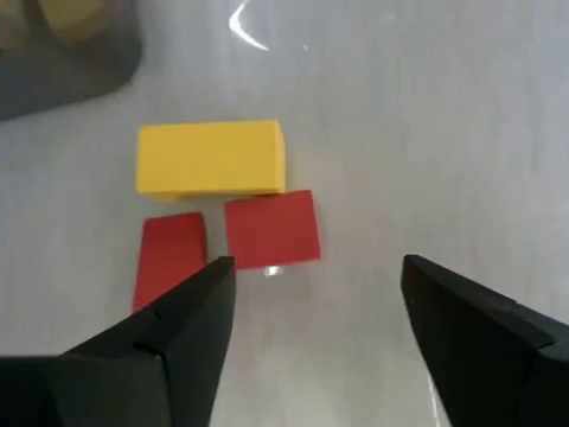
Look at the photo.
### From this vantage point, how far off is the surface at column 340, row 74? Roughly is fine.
About 0.20 metres

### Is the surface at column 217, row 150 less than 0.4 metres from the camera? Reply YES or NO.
YES

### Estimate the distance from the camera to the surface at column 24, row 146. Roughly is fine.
About 0.22 metres

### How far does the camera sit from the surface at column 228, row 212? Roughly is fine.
About 0.17 metres

